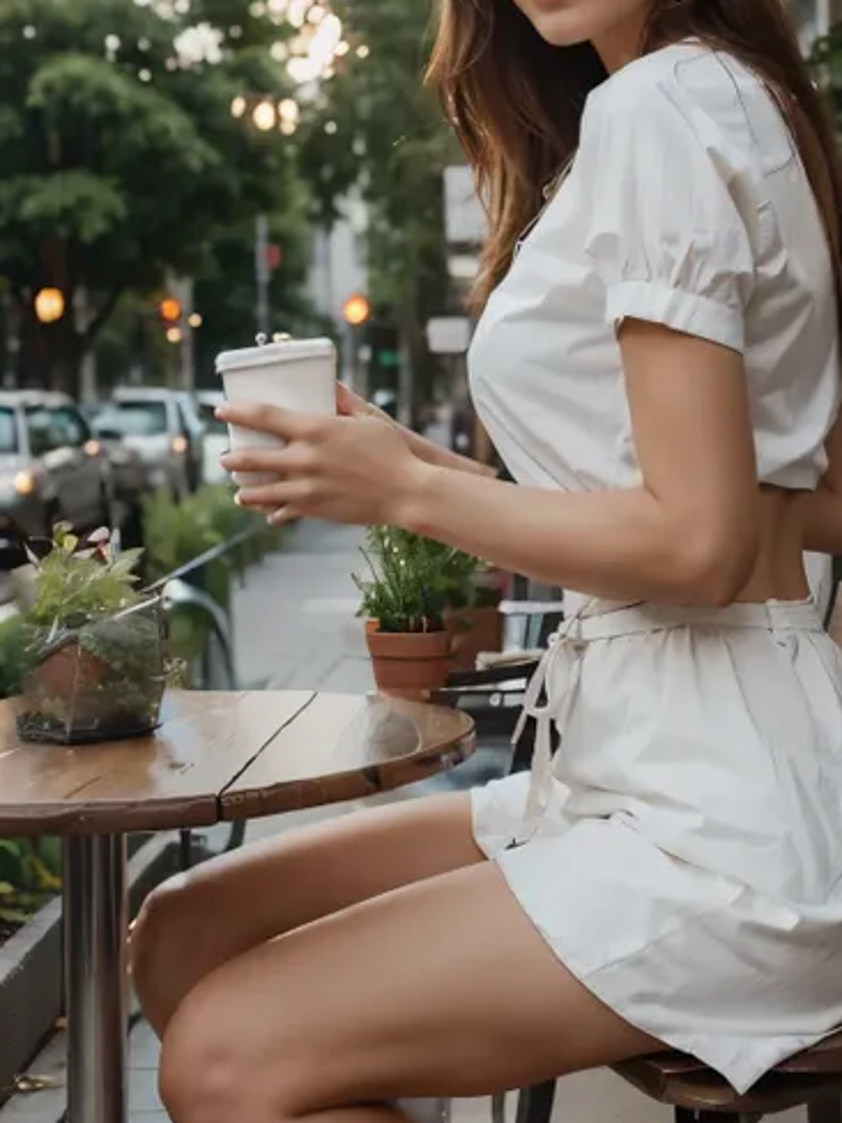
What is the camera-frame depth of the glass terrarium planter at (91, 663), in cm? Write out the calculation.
Opposite edges: (21, 676), (167, 676)
Actual size across the view ~ 14.6 cm
Size in the image = 167 - 21 = 146 px
Focal length ~ 1890 px
Depth = focal length * actual size / size in the image = 1890 * 14.6 / 146 = 189.0 cm
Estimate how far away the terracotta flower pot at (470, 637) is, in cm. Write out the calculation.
Opposite edges: (472, 606), (472, 668)
Actual size across the view ~ 14.9 cm
Size in the image = 668 - 606 = 62 px
Depth = focal length * actual size / size in the image = 1890 * 14.9 / 62 = 454.2 cm
